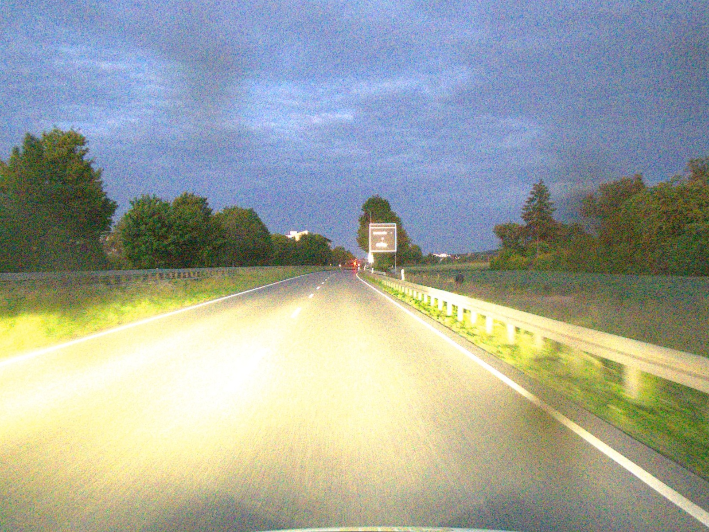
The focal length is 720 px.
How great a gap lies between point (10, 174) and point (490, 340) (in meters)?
45.5

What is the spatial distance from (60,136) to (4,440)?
5281 centimetres

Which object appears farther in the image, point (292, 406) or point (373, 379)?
point (373, 379)

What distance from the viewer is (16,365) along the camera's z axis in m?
10.3

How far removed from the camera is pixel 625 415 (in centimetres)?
737

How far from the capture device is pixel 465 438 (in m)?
6.42

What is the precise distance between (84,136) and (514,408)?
51.7 m

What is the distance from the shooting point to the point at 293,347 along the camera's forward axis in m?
13.1

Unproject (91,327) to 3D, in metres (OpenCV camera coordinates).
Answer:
(-5.61, 1.26, 15.34)

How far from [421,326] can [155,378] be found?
925 centimetres

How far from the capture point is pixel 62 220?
5393cm

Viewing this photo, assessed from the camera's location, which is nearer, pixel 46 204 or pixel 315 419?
pixel 315 419

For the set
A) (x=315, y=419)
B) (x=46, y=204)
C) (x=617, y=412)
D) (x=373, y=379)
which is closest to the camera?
(x=315, y=419)

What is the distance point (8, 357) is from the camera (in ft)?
36.9

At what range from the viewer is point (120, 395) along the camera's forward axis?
820cm

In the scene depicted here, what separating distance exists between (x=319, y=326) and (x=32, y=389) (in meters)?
9.29

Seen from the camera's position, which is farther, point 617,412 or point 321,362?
point 321,362

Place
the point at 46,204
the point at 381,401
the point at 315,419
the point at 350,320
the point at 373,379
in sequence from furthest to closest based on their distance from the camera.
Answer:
the point at 46,204 > the point at 350,320 > the point at 373,379 > the point at 381,401 > the point at 315,419

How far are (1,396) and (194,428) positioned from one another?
2.77 m

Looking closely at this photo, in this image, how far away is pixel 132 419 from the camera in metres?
6.98

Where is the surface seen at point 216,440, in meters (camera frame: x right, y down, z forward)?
(-1.20, 1.44, 6.24)

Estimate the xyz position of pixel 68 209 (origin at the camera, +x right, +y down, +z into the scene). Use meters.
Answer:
(-20.54, -3.84, 51.45)

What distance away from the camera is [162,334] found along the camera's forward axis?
1500 centimetres
